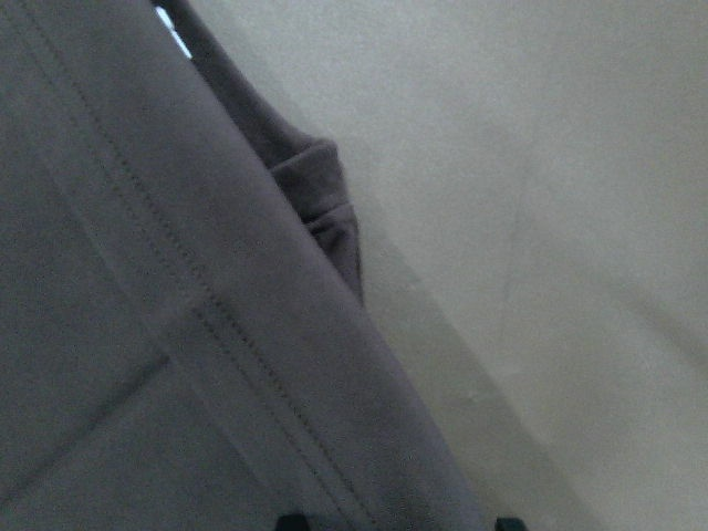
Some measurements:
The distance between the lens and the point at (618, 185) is 144 millimeters.
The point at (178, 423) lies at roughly 150 millimeters from the camera.
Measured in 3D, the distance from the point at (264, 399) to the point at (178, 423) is 32 millimeters.
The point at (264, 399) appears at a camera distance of 138 millimeters.
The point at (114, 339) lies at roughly 155 millimeters from the camera.
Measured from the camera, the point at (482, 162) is 147 millimeters away.
